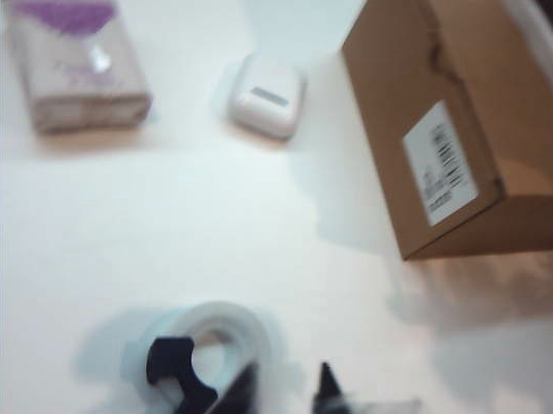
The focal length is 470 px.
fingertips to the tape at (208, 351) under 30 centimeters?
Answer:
Yep.
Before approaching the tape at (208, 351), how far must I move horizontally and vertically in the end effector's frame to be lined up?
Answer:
5.1 centimeters to the left and 9.4 centimeters down.
